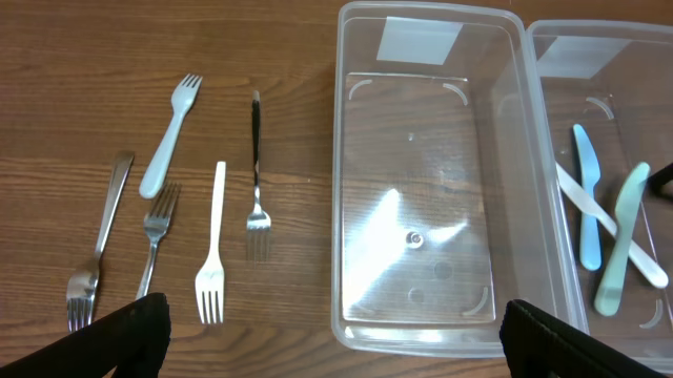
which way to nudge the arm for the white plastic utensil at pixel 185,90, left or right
left
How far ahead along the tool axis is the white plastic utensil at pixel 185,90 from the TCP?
336 mm
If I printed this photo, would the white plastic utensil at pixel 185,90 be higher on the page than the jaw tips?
yes
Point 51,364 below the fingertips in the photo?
yes
